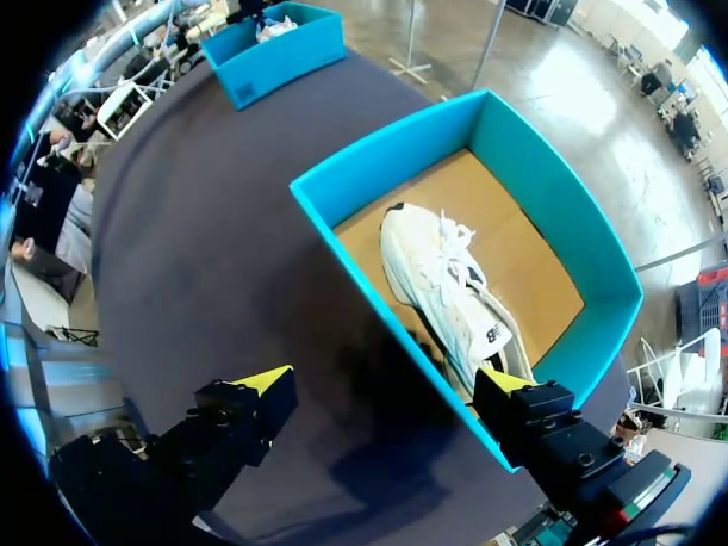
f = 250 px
Guess how far the surface at (412,173) is from the lens.
[A] 54 centimetres
[B] 36 centimetres
B
Is the surface at (223,278) at less than 21 centimetres from the camera?
[A] No
[B] Yes
A
Are the camera and the surface at (318,427) less than 20 centimetres apart?
[A] No
[B] Yes
A
What distance separates the surface at (223,278) from the surface at (597,287)?
[A] 275 centimetres
[B] 128 centimetres
[C] 60 centimetres
C
Estimate the distance between the camera and the surface at (341,222).
[A] 20 centimetres
[B] 36 centimetres
B
